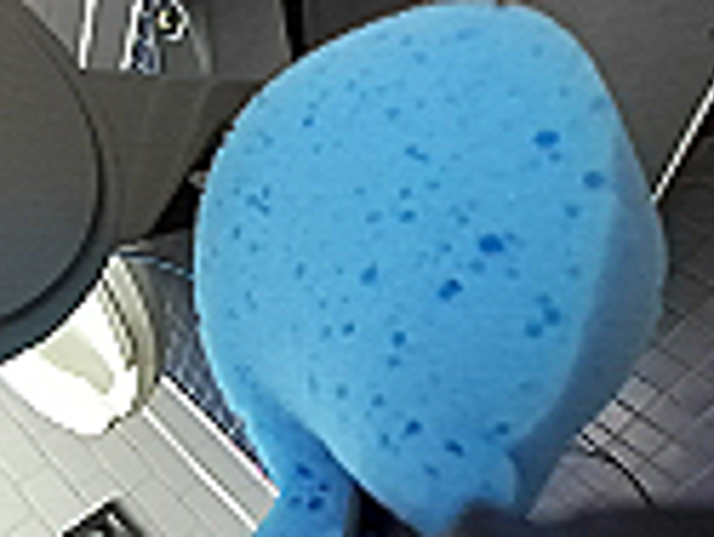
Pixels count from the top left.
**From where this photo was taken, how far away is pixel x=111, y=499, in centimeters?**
roughly 109.0 centimeters

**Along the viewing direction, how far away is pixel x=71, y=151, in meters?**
roughly 0.158 meters

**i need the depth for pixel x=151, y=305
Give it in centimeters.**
roughly 69.1 centimeters

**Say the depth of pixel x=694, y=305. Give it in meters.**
roughly 0.666 meters

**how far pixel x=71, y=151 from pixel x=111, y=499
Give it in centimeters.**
roughly 118.5 centimeters

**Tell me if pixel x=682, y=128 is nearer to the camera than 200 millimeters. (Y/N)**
N

